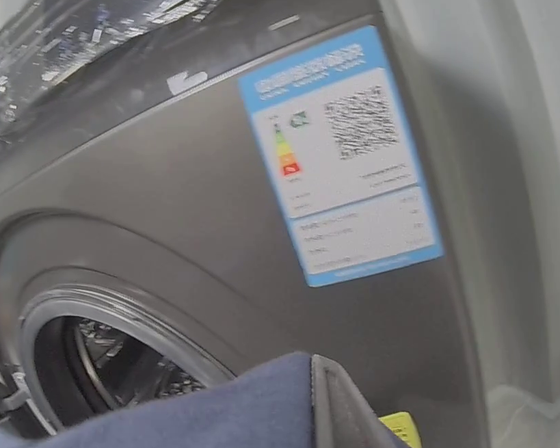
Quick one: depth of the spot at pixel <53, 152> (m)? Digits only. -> 0.209
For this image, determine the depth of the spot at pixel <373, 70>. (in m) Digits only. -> 0.139
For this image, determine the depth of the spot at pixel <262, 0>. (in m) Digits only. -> 0.140
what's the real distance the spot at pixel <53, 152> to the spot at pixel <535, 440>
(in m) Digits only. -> 0.855
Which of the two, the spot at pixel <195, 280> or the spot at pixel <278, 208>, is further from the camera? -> spot at pixel <195, 280>
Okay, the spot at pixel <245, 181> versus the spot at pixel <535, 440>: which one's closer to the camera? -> spot at pixel <245, 181>
